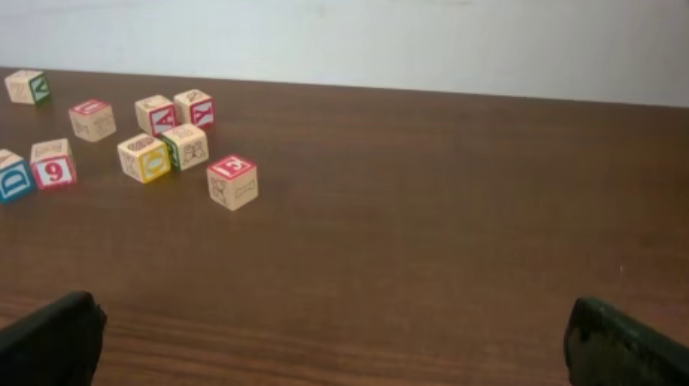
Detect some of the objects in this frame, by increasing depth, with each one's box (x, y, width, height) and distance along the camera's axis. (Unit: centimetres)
wooden alphabet block: [207, 155, 51, 55]; 38.7 cm
wooden alphabet block: [30, 139, 46, 50]; 41.2 cm
wooden alphabet block: [118, 134, 54, 49]; 42.2 cm
wooden alphabet block: [160, 124, 49, 47]; 43.9 cm
wooden alphabet block: [69, 100, 47, 42]; 48.2 cm
wooden alphabet block: [136, 95, 43, 42]; 49.5 cm
wooden alphabet block: [174, 89, 41, 39]; 50.9 cm
wooden alphabet block: [6, 70, 45, 34]; 55.5 cm

